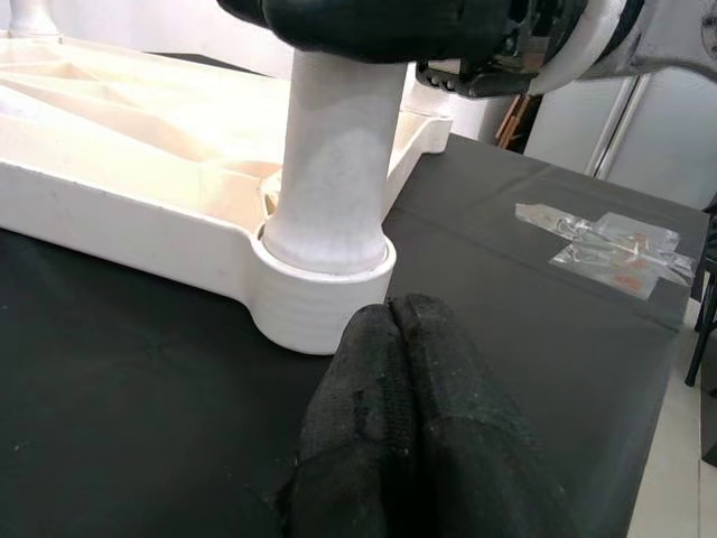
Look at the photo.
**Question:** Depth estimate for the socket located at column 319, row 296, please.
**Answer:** 18.0 centimetres.

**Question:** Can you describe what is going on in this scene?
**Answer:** A pale plastic frame with upright white tubes at its corners rests on a black surface, with dark gripper fingers in the foreground and another dark gripper or arm at the top of the nearest tube. Some crumpled clear plastic lies on the right side of the surface. Pale cabinet-like panels and a light floor are visible in the background.

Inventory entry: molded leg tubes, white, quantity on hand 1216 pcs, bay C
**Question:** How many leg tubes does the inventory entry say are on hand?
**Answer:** 1216 pcs

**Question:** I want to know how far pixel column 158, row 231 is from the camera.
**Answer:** 20.7 centimetres.

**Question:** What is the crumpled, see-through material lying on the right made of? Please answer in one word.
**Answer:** Plastic

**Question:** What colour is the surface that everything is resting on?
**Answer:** Black or dark grey

